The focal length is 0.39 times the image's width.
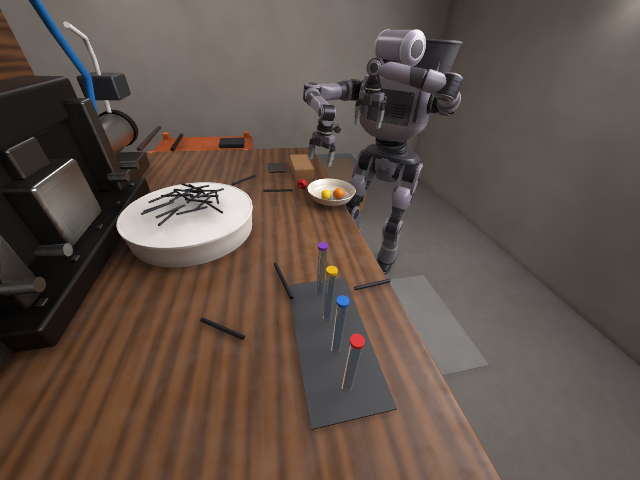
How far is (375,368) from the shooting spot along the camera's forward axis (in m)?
0.612

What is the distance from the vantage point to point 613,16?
145.6cm

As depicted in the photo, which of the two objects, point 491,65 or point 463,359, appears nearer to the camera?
point 463,359

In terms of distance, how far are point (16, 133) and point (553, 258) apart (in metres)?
2.749

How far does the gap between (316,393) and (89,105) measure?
46.10 inches

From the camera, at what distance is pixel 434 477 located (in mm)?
467

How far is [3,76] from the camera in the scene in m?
1.163

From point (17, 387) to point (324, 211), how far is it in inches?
38.90

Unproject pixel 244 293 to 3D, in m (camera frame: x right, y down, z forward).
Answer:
(-0.220, 0.156, 0.778)

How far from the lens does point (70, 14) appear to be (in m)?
2.069

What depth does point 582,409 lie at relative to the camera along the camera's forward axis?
1.296 metres

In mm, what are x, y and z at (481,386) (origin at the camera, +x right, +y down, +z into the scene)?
(826, 749, 1362)

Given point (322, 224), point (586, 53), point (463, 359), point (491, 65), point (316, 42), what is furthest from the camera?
point (316, 42)

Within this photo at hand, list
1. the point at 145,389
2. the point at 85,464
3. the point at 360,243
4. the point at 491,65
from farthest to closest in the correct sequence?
1. the point at 491,65
2. the point at 360,243
3. the point at 145,389
4. the point at 85,464

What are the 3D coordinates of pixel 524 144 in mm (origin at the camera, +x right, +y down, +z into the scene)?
(1542, -720, 2009)

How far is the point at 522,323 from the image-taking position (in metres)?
1.685

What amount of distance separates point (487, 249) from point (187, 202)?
233.7cm

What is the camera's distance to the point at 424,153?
3.225 meters

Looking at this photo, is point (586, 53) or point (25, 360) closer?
point (25, 360)

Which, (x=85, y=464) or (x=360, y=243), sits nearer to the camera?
(x=85, y=464)

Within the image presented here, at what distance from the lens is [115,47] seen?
2236mm

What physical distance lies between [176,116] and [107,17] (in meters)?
0.800

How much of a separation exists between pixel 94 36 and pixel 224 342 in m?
2.917
